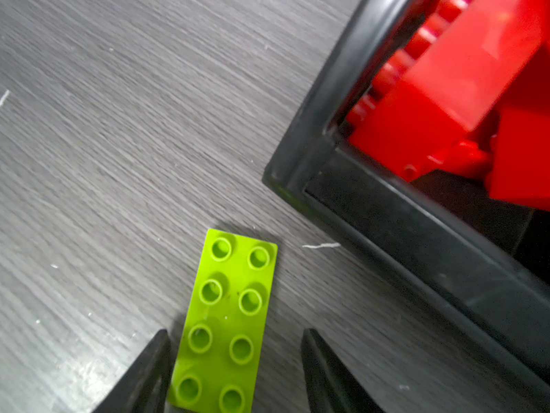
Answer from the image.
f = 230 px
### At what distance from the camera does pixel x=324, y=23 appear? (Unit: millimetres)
149 millimetres

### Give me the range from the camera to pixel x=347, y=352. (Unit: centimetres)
10.3 centimetres

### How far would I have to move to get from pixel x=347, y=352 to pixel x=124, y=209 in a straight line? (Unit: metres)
0.117 metres

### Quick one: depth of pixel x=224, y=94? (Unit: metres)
0.126 metres

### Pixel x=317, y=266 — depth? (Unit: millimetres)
110 millimetres

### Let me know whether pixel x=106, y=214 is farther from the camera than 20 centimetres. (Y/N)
N

